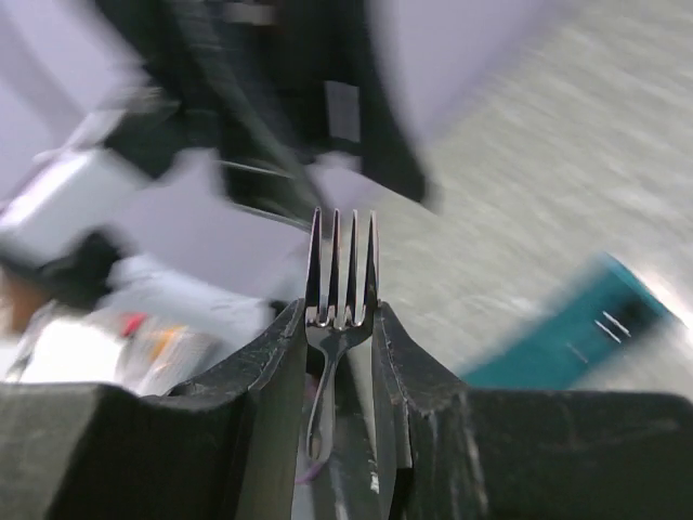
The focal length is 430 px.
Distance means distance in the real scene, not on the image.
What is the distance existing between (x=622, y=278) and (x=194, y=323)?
0.50 metres

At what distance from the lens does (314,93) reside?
0.23 meters

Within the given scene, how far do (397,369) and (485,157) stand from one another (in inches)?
25.60

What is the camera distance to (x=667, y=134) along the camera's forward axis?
47.5cm

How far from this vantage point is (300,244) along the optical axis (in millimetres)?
905

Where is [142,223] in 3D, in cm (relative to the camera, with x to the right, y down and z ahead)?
(-40.2, -6.5, 80.2)

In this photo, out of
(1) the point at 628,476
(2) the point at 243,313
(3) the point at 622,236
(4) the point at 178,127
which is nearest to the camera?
(1) the point at 628,476

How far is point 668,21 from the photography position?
548 mm

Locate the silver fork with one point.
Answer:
(342, 337)

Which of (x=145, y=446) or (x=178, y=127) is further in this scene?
(x=178, y=127)

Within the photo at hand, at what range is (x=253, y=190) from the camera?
0.751ft

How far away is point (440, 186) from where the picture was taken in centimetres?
72.5

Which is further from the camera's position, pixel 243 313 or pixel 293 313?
pixel 243 313

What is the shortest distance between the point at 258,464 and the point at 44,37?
75.1cm

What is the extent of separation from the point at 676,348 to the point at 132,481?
458mm

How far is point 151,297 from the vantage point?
0.52 meters

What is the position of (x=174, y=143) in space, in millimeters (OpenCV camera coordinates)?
(-134, -85, 314)

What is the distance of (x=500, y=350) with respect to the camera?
0.50 m
